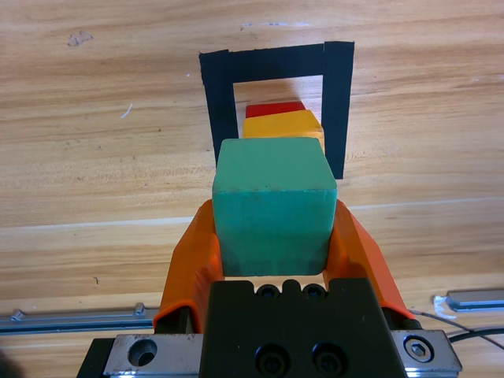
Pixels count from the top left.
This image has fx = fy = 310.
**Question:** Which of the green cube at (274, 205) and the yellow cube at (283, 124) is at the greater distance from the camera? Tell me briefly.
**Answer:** Farther: the yellow cube

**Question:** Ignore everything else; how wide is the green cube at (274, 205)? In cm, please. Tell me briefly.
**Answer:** 4.0 cm wide.

